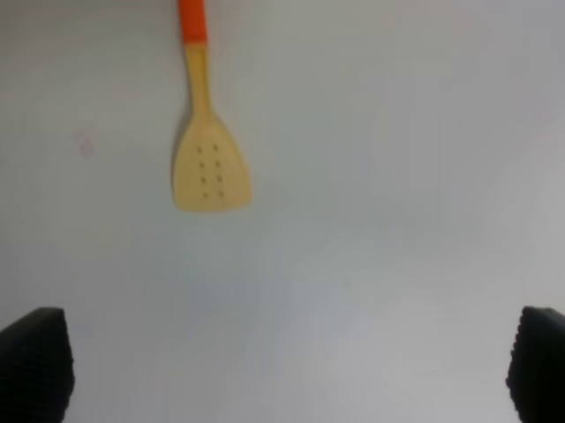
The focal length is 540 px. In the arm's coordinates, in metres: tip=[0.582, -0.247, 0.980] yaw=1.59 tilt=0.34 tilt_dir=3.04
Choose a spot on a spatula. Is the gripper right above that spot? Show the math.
Spatula: at (207, 132)
Spot straight below the gripper: (261, 238)
Offset right in the image ~ -0.033 m
Offset up in the image ~ 0.066 m
Image right, in the arm's axes = (cos(yaw), sin(yaw)) = (cos(1.59), sin(1.59)) = (-0.019, 1.000)
Image up, in the arm's axes = (-sin(yaw), cos(yaw)) = (-1.000, -0.019)
Move = offset right * image right + offset up * image up = -0.033 * (-0.019, 1.000) + 0.066 * (-1.000, -0.019) = (-0.065, -0.034) m
New position = tip + move = (0.582, -0.247) + (-0.065, -0.034) = (0.517, -0.281) m
Distance to move = sqrt((-0.065)**2 + (-0.034)**2) = 0.073 m
Lined up (within 0.02 m)? 0.073 >= 0.02, so no
